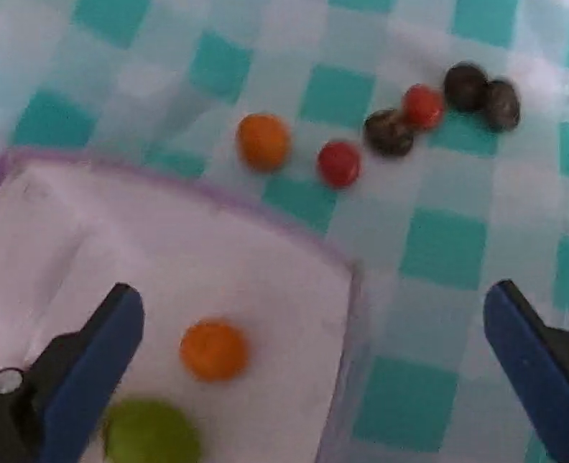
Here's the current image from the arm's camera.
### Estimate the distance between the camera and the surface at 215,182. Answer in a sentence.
Its depth is about 14.3in.

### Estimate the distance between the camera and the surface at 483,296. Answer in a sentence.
Its depth is about 11.2in.

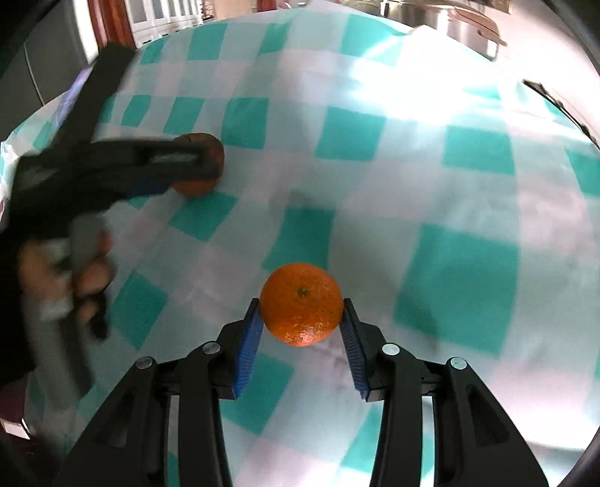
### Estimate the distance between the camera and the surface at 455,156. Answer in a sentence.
Its depth is about 5.7in.

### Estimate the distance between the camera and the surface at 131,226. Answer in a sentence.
Its depth is about 8.2in.

